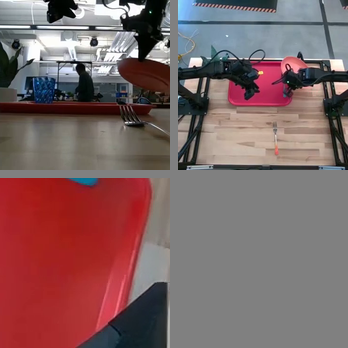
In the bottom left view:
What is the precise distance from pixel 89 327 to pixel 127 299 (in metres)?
0.048

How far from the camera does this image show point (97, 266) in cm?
37.3

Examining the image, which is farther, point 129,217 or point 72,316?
point 129,217

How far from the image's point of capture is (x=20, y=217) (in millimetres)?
382

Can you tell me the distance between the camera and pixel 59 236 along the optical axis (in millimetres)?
379

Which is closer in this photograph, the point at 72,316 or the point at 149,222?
the point at 72,316

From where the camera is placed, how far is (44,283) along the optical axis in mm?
364

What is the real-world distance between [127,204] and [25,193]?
4.51 inches

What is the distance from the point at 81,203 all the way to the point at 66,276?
0.288 feet

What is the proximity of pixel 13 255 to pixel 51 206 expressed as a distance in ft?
0.223

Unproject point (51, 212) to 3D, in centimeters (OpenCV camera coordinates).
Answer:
(-3.5, -5.7, 38.6)

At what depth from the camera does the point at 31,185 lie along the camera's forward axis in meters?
0.393

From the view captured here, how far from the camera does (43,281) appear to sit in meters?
0.365

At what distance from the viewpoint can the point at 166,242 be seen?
0.388 metres

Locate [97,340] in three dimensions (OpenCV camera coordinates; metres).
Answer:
(0.003, 0.016, 0.070)

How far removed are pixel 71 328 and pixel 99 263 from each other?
0.074m

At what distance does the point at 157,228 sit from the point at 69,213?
0.338ft

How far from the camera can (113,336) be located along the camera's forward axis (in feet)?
0.232

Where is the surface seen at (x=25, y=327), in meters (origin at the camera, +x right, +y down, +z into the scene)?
(-0.055, 0.062, 0.351)

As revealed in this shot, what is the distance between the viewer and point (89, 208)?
1.283 feet
